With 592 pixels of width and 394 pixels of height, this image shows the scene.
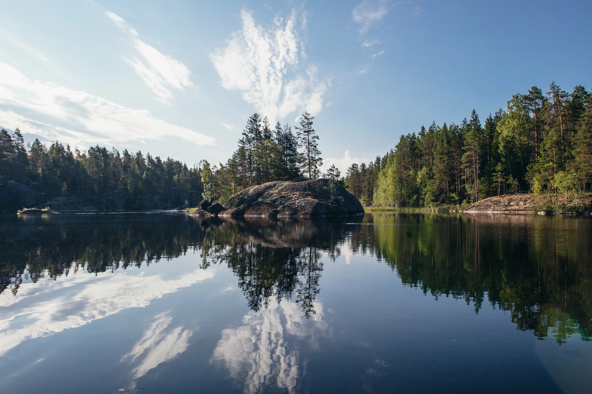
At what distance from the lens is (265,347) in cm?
595

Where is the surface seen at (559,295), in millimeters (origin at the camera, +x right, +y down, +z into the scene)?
(8050, 3027, 8875)

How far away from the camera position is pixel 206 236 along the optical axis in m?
26.5

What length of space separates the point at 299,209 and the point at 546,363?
48941 millimetres

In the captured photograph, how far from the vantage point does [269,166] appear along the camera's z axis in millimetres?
66625

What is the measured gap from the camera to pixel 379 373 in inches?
194

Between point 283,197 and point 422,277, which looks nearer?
point 422,277

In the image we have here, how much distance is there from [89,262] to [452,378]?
1635cm

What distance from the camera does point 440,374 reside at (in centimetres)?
491

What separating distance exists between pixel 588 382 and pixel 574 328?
270 centimetres

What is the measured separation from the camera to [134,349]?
5.88 metres

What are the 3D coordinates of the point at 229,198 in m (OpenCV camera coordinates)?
(-17.91, 0.50, 77.75)

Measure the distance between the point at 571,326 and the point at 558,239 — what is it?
17.8 metres

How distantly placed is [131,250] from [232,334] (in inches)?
594

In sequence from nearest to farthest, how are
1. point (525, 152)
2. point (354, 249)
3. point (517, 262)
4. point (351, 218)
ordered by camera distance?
point (517, 262)
point (354, 249)
point (351, 218)
point (525, 152)

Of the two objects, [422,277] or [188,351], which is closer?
[188,351]

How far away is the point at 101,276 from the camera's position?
12.0 meters

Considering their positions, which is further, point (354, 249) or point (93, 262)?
point (354, 249)

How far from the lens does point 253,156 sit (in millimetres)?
69625

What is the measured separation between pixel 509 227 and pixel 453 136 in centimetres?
5770

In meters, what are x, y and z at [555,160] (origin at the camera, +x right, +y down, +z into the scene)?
(49.89, -6.95, 55.84)

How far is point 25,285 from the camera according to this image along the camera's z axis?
34.6 feet

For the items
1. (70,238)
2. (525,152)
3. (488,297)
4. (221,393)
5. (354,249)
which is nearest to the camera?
(221,393)
